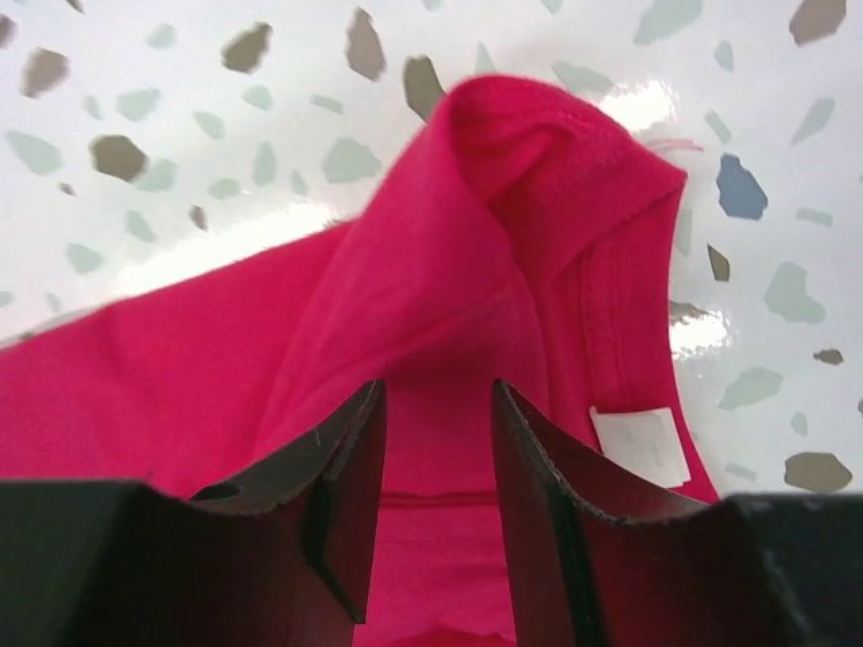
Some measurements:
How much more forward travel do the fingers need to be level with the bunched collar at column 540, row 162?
4.8 centimeters in the pointing direction.
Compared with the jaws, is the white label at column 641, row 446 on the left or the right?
I'm going with right.
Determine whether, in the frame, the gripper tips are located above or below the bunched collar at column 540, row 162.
In the frame, the gripper tips are below the bunched collar at column 540, row 162.
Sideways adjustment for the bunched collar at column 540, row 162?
It comes to 2.8 centimeters right.
